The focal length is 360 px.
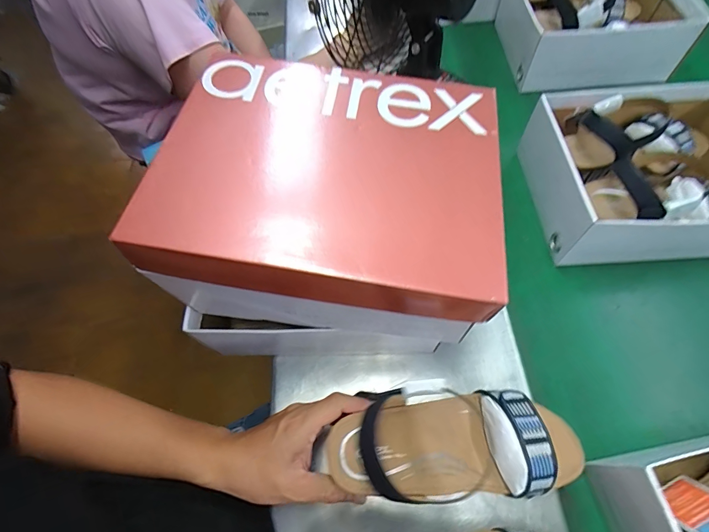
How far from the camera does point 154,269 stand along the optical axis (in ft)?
0.864

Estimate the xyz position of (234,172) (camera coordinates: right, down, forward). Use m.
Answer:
(-0.097, -0.076, 0.296)

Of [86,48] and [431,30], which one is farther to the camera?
[86,48]

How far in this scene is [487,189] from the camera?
28.6 centimetres

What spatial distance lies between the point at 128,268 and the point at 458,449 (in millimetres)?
1380

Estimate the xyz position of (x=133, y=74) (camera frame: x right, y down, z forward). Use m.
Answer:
(-0.343, -0.297, 0.564)

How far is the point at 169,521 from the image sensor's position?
0.888 ft

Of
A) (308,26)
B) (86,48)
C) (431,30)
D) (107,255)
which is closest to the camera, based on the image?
(431,30)

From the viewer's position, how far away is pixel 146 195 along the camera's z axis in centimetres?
26.0

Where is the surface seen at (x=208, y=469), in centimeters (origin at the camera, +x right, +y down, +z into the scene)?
(-12.0, 16.8, 30.1)

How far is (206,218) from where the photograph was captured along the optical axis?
0.291m

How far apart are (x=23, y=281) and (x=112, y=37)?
1454 millimetres

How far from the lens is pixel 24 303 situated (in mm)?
1431

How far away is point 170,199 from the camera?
272mm

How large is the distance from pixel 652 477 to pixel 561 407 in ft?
0.435

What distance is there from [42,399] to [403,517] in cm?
34.4

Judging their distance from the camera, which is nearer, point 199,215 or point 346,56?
point 199,215

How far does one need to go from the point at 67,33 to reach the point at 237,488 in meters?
0.634

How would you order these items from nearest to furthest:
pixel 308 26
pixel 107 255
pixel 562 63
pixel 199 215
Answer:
1. pixel 199 215
2. pixel 562 63
3. pixel 308 26
4. pixel 107 255

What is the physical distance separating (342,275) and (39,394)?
0.916ft

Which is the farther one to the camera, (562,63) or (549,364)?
(562,63)

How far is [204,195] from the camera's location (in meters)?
0.288

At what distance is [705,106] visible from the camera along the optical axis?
1.720 ft
